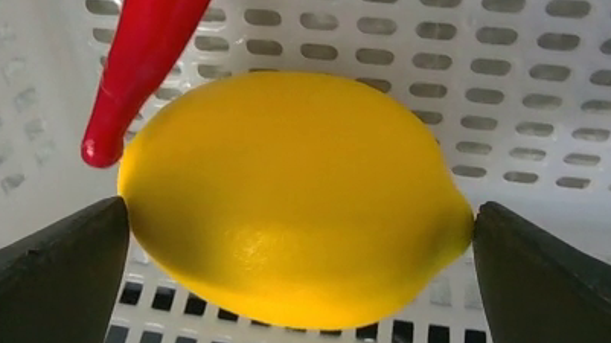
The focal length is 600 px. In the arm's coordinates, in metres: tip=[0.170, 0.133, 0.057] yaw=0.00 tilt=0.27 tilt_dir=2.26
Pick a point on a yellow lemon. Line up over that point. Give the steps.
Yellow lemon: pixel (294, 195)
Going straight down, the gripper lands at: (296, 214)
Offset right in the image: about 0.002 m
Offset up in the image: about 0.016 m
Image right, in the arm's axes = (cos(yaw), sin(yaw)) = (cos(0.00), sin(0.00)) = (1.000, 0.000)
Image up, in the arm's axes = (-sin(yaw), cos(yaw)) = (0.000, 1.000)
Move = offset right * image right + offset up * image up = 0.002 * (1.000, 0.000) + 0.016 * (0.000, 1.000) = (0.002, 0.016) m
Target = tip + move = (0.170, 0.133) + (0.002, 0.016) = (0.172, 0.149) m
Length of the move = sqrt(0.002^2 + 0.016^2) = 0.016 m
Already lined up (within 0.02 m)? 0.016 < 0.02, so yes
